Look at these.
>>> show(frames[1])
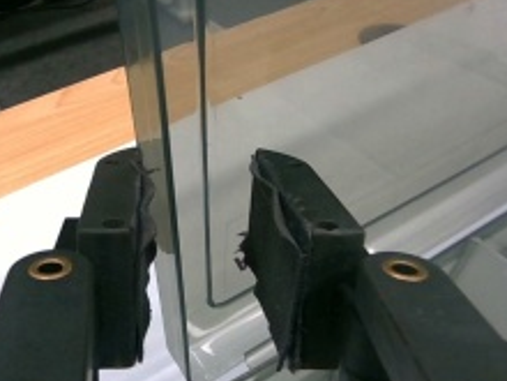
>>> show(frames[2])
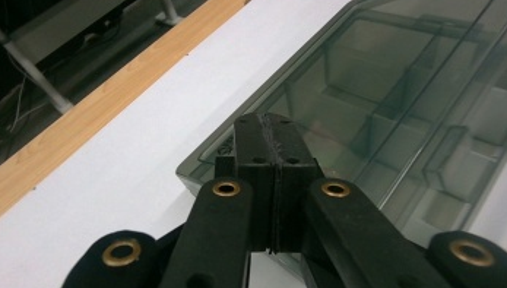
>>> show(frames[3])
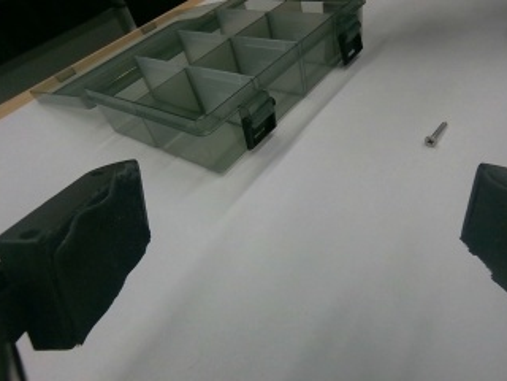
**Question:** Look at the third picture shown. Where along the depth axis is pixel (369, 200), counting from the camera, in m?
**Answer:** 0.18

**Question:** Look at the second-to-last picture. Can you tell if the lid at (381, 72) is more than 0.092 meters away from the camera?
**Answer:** yes

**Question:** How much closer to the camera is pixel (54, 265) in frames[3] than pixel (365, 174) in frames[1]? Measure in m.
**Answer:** 0.11

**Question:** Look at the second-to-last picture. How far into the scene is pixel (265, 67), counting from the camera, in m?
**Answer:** 0.31

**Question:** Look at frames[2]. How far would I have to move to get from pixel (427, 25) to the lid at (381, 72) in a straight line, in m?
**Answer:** 0.05

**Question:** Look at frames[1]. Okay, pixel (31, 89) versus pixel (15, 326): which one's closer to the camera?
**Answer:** pixel (15, 326)

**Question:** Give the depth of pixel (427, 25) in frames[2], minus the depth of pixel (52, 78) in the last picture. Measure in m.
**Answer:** -0.15

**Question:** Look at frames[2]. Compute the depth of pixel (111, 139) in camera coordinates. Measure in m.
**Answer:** 0.29

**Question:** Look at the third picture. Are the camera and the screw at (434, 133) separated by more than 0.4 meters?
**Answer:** no

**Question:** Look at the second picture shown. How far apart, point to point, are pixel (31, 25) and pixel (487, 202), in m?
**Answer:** 1.67

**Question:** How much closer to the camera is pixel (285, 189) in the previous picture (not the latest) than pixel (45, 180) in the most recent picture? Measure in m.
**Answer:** 0.17

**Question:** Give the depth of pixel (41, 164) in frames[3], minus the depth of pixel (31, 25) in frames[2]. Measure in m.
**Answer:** -1.05

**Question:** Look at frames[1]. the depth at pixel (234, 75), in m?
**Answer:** 0.10

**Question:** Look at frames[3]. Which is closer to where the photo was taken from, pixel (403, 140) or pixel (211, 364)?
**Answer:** pixel (211, 364)

